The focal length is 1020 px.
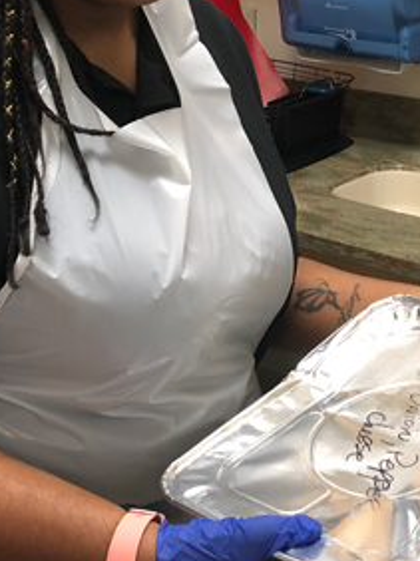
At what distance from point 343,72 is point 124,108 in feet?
5.59

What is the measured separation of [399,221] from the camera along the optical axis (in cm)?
197

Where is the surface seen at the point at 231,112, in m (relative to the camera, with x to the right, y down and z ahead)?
(0.02, -0.18, 1.07)

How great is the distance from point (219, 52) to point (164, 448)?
0.43 m

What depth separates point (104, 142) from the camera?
0.92m

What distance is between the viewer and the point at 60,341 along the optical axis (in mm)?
891

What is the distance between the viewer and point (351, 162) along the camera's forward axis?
94.3 inches

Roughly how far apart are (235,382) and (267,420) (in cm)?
13

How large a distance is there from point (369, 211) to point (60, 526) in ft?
4.40

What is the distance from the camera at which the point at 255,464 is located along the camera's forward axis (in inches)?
34.9

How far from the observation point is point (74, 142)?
2.92ft

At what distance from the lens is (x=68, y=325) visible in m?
0.88

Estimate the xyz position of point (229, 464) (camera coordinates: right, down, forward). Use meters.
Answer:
(0.02, 0.16, 0.89)

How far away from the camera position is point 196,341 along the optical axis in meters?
0.97

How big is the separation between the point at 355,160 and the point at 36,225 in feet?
5.42

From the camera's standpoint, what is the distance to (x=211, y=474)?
879 mm

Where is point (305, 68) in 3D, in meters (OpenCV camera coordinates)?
(0.25, -0.55, 2.62)

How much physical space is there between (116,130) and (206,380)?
266 mm
